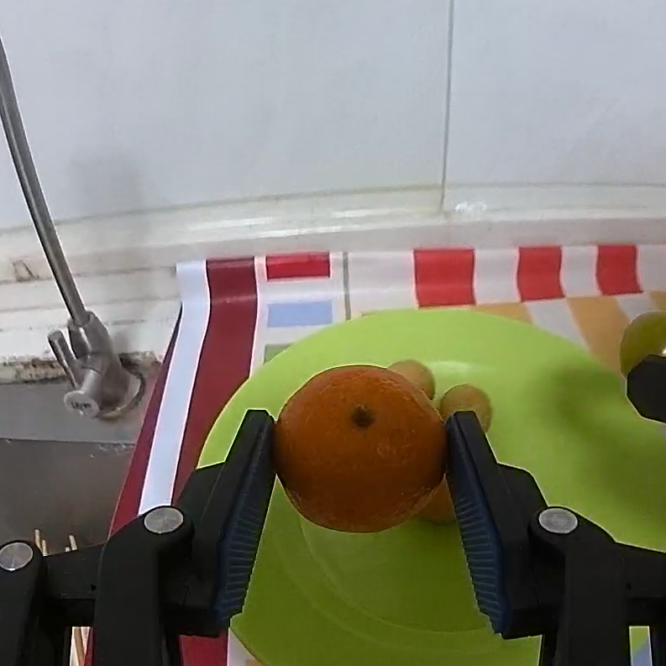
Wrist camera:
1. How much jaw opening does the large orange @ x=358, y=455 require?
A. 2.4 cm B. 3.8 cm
B. 3.8 cm
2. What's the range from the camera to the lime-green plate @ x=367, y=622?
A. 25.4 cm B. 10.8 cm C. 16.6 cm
C. 16.6 cm
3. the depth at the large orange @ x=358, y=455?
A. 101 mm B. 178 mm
A. 101 mm
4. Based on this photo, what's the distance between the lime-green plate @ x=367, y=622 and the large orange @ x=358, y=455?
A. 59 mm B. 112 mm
B. 112 mm
